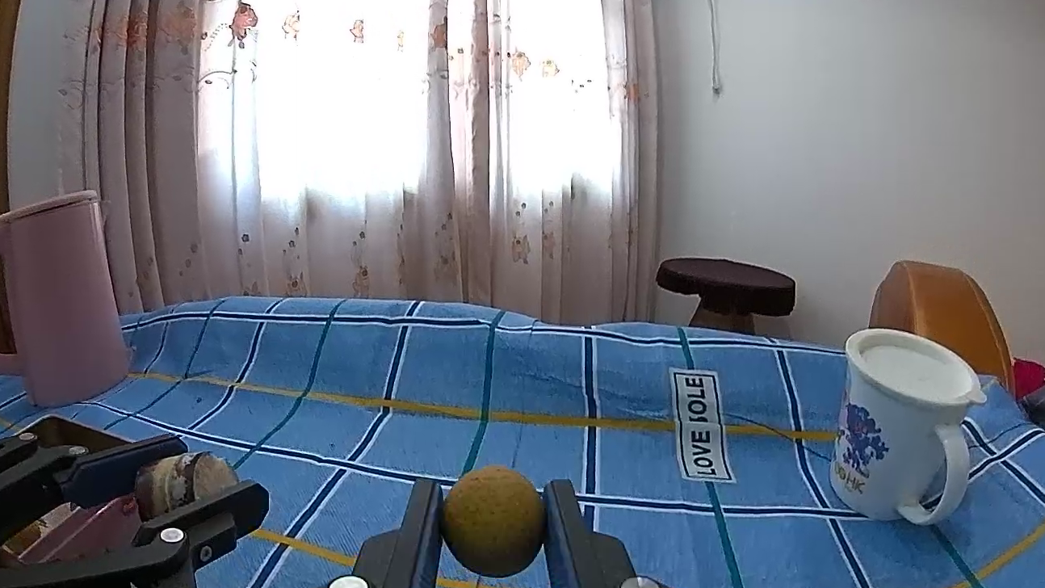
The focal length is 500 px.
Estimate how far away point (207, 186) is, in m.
0.952
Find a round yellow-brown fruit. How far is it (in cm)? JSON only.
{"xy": [493, 511], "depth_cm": 10.7}
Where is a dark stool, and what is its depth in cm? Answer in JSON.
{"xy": [735, 289], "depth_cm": 172.6}
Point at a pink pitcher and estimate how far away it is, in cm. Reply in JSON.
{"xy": [71, 354], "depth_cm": 37.9}
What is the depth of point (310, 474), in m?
0.297
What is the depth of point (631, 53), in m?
1.891
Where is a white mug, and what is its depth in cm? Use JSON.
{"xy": [910, 391], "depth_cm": 19.6}
